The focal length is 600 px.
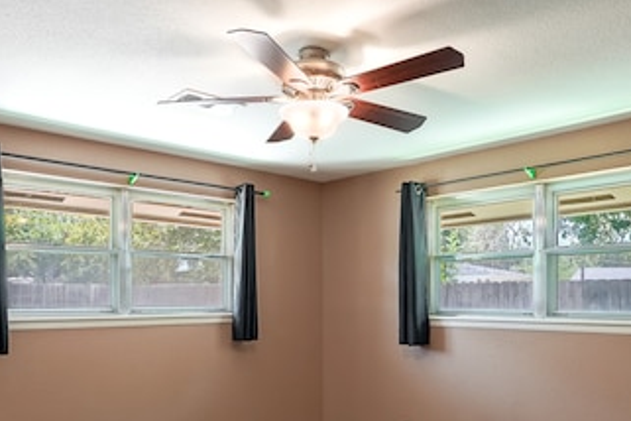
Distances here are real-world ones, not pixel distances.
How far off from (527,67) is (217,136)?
6.62 feet

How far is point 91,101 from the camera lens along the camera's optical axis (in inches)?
135

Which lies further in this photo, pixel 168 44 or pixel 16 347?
pixel 16 347

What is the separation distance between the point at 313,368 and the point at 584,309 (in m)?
2.40

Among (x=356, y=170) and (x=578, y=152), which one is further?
(x=356, y=170)

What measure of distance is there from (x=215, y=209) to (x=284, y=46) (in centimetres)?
239

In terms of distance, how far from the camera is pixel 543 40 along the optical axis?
269 centimetres

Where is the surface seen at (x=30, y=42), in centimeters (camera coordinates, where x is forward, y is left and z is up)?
(268, 122, 70)

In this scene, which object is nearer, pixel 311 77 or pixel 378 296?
pixel 311 77

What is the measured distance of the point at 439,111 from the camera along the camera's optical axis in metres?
3.61

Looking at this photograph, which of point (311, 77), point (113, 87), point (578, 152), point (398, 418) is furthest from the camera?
point (398, 418)

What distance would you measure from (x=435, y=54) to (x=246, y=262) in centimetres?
284

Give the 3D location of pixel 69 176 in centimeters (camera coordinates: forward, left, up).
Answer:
(406, 163, 21)

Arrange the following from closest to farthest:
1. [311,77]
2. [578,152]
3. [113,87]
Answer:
[311,77]
[113,87]
[578,152]

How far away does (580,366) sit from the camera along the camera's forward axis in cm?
368

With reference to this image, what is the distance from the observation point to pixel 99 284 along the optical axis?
4187 mm

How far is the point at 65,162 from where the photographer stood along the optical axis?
4.03 m

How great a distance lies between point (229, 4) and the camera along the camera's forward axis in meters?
2.36

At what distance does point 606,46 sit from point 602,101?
80cm

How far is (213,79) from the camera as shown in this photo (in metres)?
3.10

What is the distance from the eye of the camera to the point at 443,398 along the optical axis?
436cm

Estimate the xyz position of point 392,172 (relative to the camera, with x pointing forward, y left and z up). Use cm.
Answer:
(500, -63, 29)

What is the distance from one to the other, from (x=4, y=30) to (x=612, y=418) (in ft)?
12.4
